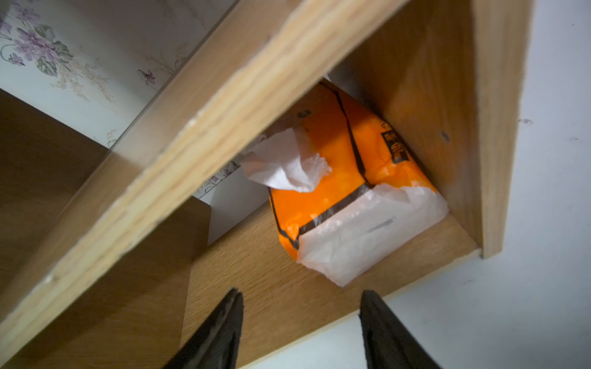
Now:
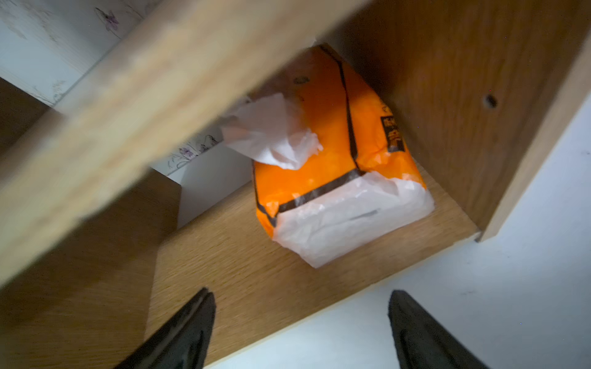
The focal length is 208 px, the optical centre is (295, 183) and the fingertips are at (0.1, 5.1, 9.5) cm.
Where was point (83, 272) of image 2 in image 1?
[132, 285]
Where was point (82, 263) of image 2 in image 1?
[131, 277]
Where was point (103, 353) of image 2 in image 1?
[147, 356]
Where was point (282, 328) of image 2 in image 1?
[294, 340]
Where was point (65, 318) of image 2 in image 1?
[118, 324]
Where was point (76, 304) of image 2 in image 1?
[127, 313]
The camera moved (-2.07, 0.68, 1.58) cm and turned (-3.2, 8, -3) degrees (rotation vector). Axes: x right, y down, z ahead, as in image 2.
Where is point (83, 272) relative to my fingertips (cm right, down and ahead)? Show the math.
In image 1: (132, 285)
Lens distortion: small
Without the rotation = (132, 285) rotated by (3.2, -8, 3) degrees = (79, 273)
Parallax in x = 79 − 83 = -4 px, too small to triangulate
Depth ≈ 18.6 cm
Right of the camera ≈ -19.1 cm
Down from the camera ≈ 7.4 cm
From the fingertips = (right, down, depth) − fingertips = (-19.1, 7.4, 18.6) − (0.1, 5.1, 9.5) = (-19.2, 2.3, 9.1) cm
Between the fingers? no
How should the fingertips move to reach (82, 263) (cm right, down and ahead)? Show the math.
In image 1: (131, 277)
Lens distortion: small
Without the rotation = (131, 277) rotated by (3.2, -8, 3) degrees = (77, 265)
Parallax in x = 77 − 82 = -5 px, too small to triangulate
Depth ≈ 18.9 cm
Right of the camera ≈ -19.5 cm
Down from the camera ≈ 6.8 cm
From the fingertips = (right, down, depth) − fingertips = (-19.5, 6.8, 18.9) − (0.1, 5.1, 9.5) = (-19.6, 1.7, 9.4) cm
Between the fingers? no
